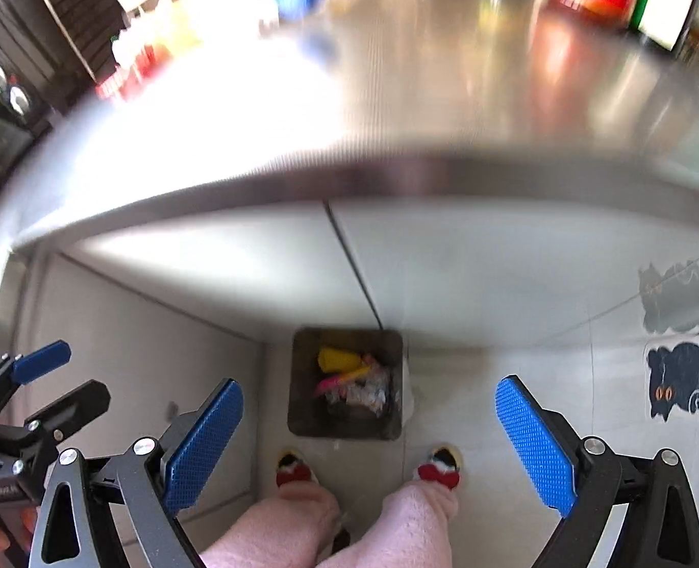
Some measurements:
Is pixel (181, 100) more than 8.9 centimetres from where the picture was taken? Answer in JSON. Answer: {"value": true}
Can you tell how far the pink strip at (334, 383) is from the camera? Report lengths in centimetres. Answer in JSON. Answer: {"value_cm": 63.6}
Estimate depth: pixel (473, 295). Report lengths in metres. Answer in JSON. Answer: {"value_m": 0.337}
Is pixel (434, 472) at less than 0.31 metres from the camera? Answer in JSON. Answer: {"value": false}
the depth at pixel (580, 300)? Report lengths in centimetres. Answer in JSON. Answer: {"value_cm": 33.1}
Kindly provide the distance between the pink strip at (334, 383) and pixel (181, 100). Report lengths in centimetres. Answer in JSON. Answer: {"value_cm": 58.5}
